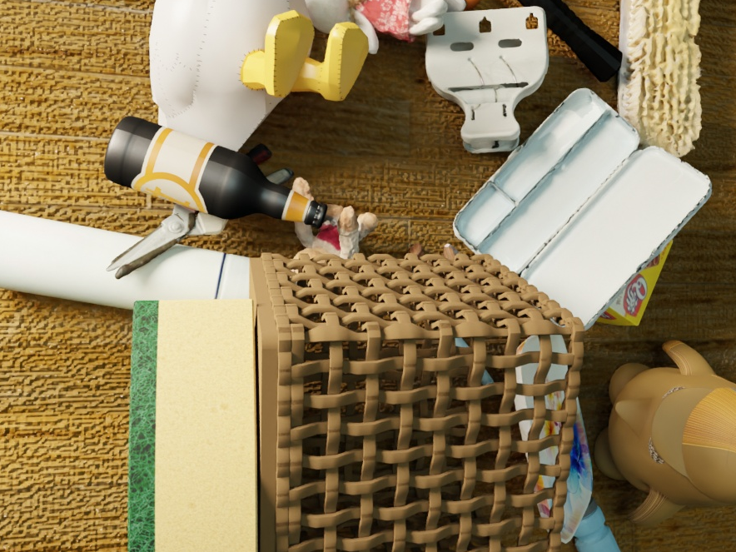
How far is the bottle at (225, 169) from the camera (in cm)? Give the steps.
Opposite edges: (108, 143), (325, 218)
True size across the line of sight ~ 19.8 cm
Size in the image = sqrt((325 - 108)**2 + (218 - 143)**2) = 230 px
Focal length ~ 760 px
Distance = focal length * true size / size in the image = 760 * 19.8 / 230 = 65.4 cm
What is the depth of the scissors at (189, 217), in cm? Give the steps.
Opposite edges: (109, 270), (285, 167)
True size across the line of sight ~ 18.3 cm
Size in the image = sqrt((285 - 109)**2 + (270 - 167)**2) = 204 px
Distance = focal length * true size / size in the image = 760 * 18.3 / 204 = 68.2 cm
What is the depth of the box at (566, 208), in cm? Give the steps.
Opposite edges: (636, 130), (510, 270)
True size across the line of sight ~ 18.8 cm
Size in the image = sqrt((636 - 510)**2 + (270 - 130)**2) = 188 px
Distance = focal length * true size / size in the image = 760 * 18.8 / 188 = 76.0 cm
